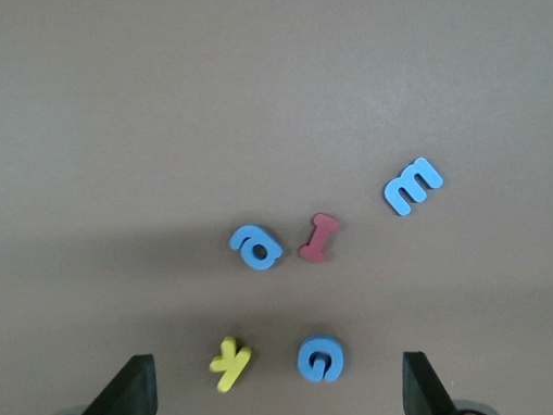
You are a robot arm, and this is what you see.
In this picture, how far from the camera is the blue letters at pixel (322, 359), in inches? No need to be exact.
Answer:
about 11 inches
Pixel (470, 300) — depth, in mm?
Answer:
about 281 millimeters
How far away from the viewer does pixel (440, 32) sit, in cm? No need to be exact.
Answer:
about 27 centimeters
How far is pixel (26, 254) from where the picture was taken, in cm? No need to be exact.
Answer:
about 31 centimeters
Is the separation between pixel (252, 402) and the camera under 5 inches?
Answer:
nope
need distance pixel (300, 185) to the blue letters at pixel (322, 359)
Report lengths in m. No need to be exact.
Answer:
about 0.12 meters
